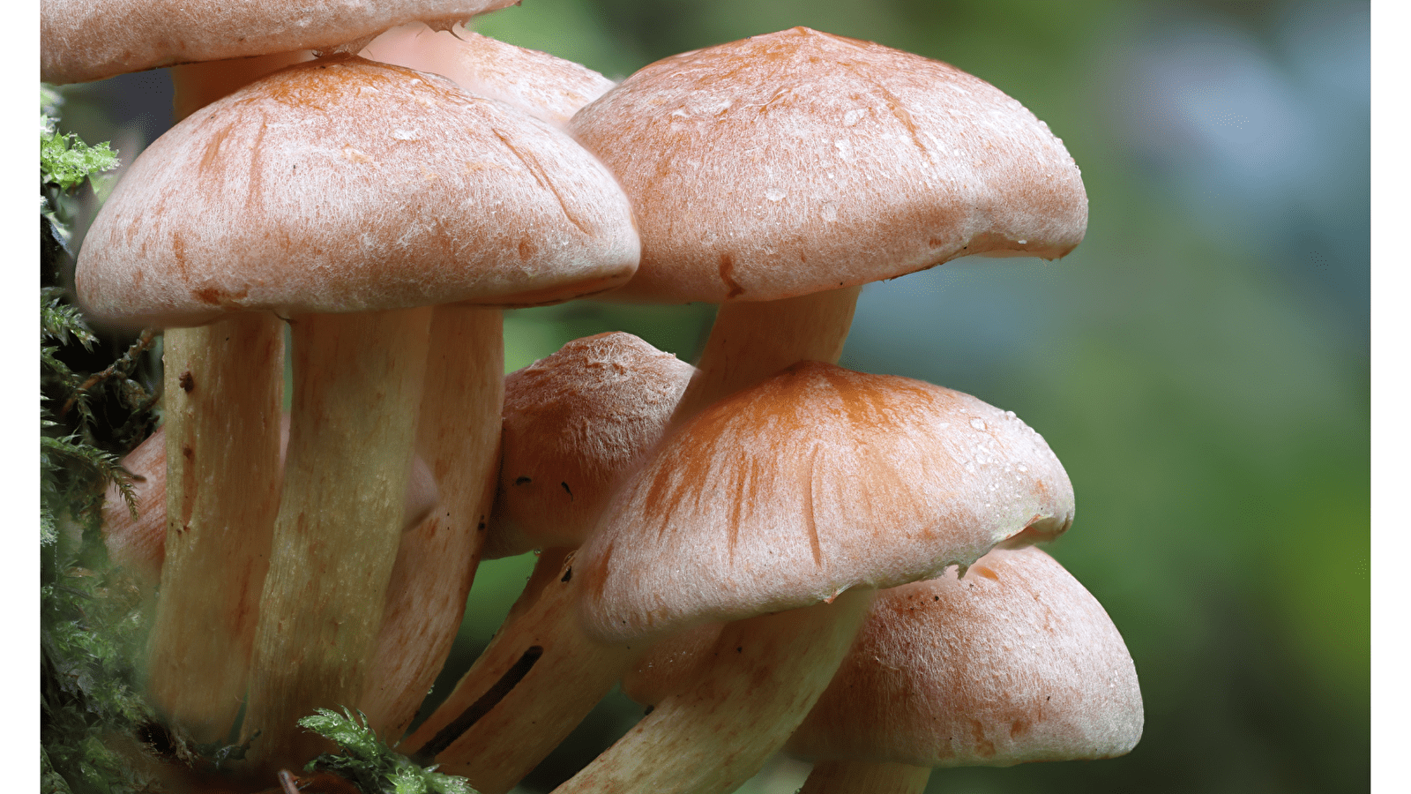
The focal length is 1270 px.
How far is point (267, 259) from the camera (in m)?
0.106
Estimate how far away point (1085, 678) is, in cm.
14.6
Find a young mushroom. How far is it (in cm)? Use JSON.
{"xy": [354, 305], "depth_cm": 10.9}
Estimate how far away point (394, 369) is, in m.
0.133
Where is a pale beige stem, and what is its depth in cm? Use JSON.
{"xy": [336, 519], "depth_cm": 13.4}
